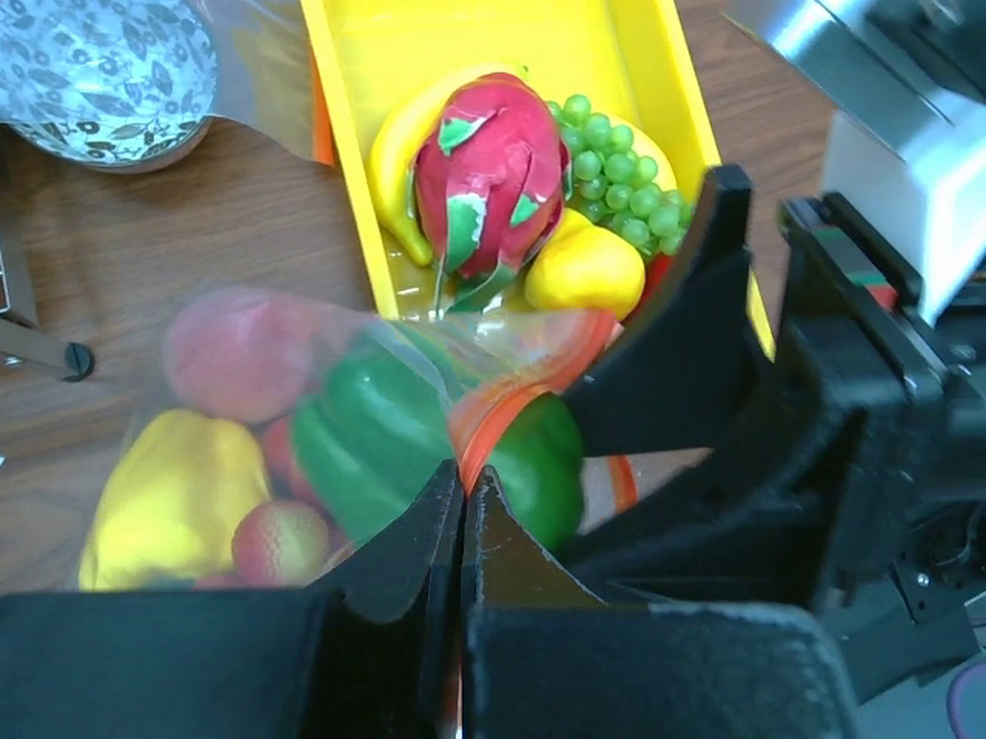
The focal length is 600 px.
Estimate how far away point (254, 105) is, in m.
0.35
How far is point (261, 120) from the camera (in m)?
0.35
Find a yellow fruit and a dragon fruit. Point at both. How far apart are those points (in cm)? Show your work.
Yellow fruit: at (587, 268), depth ≈ 36.6 cm
Dragon fruit: at (490, 165), depth ≈ 33.2 cm
Offset across the image ≈ 7.8 cm
Depth offset = 36.6 − 33.2 = 3.4 cm
Total distance = √(offset across the image² + depth offset²) = √(7.8² + 3.4²) = 8.5 cm
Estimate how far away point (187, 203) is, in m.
0.38
